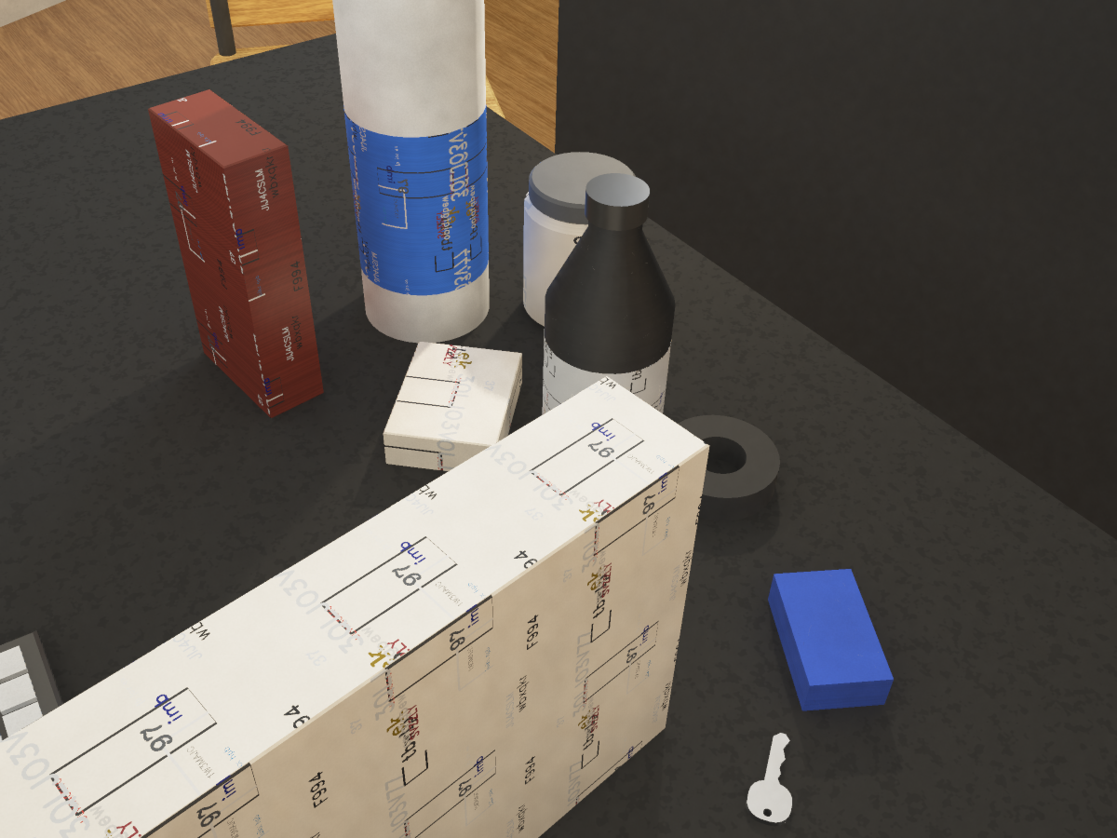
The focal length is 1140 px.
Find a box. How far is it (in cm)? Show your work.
Location: (451, 405)
Edges: (396, 401), (512, 415)
Size in pixels = √((512 - 396)² + (415 - 401)²) = 117 px
Physical size ≈ 7.2 cm
Distance = focal length · physical size / size in pixels = 1140 · 7.2 / 117 = 70.2 cm
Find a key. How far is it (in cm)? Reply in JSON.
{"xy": [771, 789], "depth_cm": 53.4}
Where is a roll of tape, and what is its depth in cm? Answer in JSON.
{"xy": [744, 455], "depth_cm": 68.5}
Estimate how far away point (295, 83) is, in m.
1.068
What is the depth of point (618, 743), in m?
0.527
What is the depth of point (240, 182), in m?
0.614
